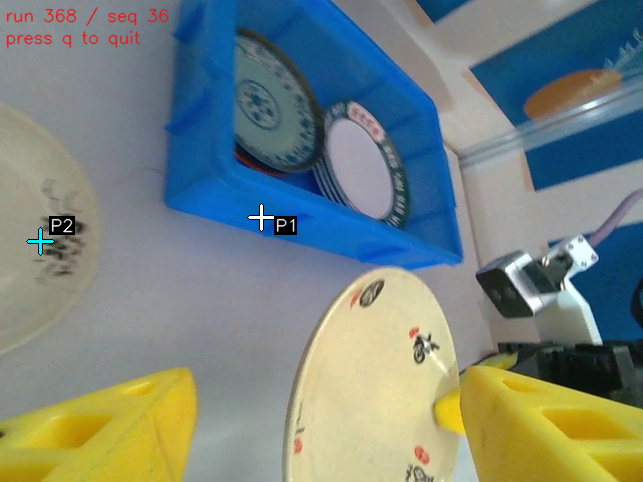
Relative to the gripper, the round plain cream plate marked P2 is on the left.
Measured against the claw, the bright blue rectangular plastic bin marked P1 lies left.
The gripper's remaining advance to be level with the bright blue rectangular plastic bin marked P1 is 237 millimeters.
